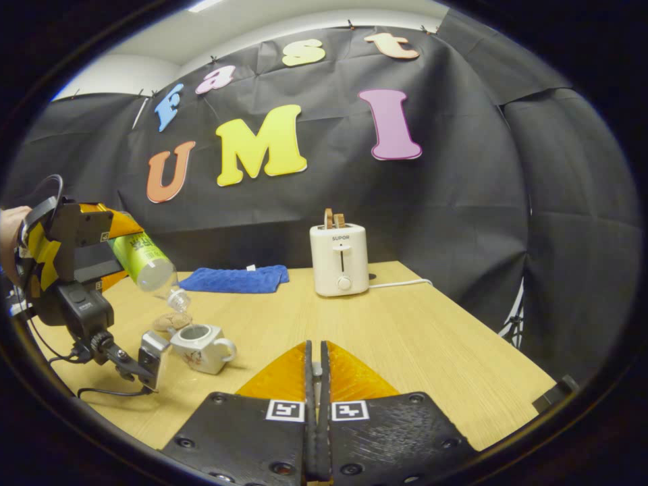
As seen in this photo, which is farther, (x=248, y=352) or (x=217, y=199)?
(x=217, y=199)

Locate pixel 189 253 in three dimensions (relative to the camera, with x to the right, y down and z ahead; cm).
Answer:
(-59.7, 3.8, 85.9)

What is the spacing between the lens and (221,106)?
77.1cm

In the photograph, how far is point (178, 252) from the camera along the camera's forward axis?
869mm

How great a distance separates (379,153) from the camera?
25.89 inches

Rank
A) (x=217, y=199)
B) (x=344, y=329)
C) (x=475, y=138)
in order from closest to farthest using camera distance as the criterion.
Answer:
(x=344, y=329)
(x=475, y=138)
(x=217, y=199)

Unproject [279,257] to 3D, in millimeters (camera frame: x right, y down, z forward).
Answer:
(-161, 58, 802)

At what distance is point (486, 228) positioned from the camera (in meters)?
0.605

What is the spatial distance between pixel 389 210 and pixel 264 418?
2.378ft

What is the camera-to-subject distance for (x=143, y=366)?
4.39 inches

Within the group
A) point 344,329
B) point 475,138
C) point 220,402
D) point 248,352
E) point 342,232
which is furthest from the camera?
point 475,138

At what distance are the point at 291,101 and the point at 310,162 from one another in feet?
1.082

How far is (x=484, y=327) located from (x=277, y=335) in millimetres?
350

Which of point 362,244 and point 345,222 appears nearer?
point 362,244

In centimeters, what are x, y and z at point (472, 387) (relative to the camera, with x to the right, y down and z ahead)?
(16.8, 17.1, 14.9)

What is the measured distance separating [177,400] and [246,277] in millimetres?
525

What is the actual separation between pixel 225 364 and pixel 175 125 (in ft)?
4.271

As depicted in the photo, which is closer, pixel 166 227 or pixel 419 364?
pixel 419 364

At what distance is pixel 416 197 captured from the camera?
0.676m

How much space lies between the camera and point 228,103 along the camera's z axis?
76.3 centimetres

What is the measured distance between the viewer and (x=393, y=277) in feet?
2.005

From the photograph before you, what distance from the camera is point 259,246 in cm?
80.5

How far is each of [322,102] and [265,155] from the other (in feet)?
1.042
